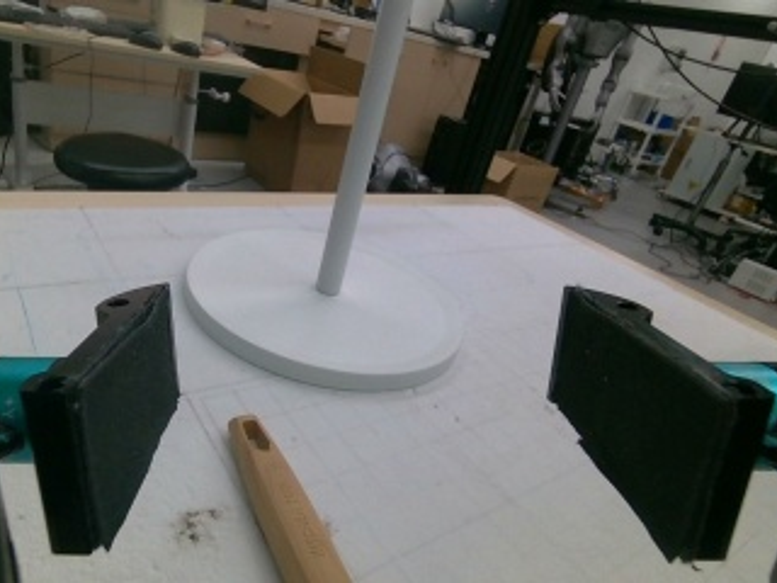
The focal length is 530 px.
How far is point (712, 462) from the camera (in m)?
0.064
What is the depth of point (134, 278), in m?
0.381
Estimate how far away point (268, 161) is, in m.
2.596
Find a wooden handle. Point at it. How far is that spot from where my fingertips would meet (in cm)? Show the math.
Where the fingertips would meet: at (358, 326), depth ≈ 11.4 cm
Wooden handle: at (297, 538), depth ≈ 20.2 cm
Forward = object depth - fingertip depth = 20.2 - 11.4 = 8.8 cm
Right of the fingertips ≈ -1.6 cm
Down from the fingertips ≈ 8.7 cm
Total distance = √(forward² + right² + down²) = √(8.8² + (-1.6)² + 8.7²) = 12.5 cm
